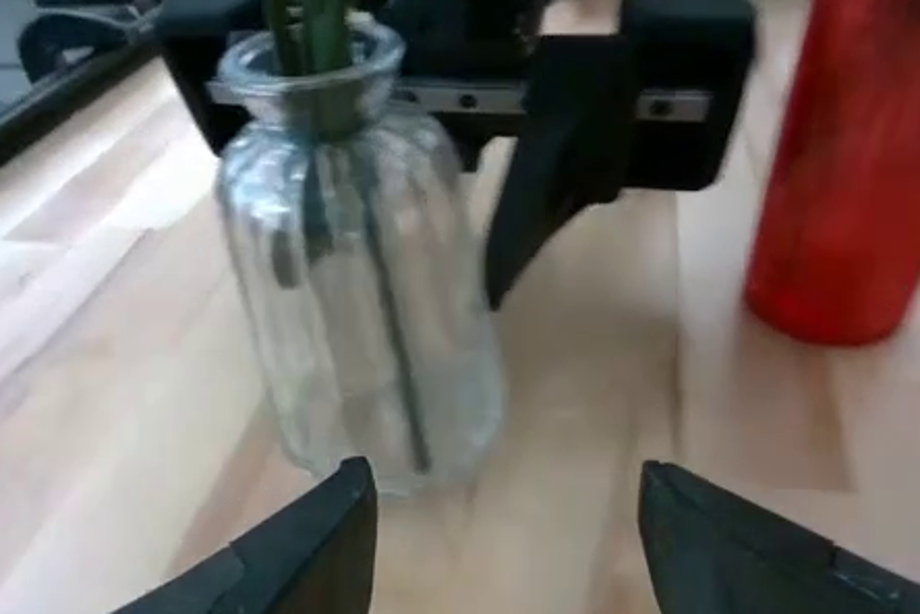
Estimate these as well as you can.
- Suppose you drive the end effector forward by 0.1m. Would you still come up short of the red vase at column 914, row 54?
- no
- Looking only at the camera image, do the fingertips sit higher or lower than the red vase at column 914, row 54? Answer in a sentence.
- In the camera image, the fingertips appear lower than the red vase at column 914, row 54.
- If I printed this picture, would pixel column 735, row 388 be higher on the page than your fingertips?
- Yes.
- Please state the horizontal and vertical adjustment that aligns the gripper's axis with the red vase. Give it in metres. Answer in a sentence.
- Relative to where the gripper currently aims, the red vase lies 0.102m right and 0.072m up.
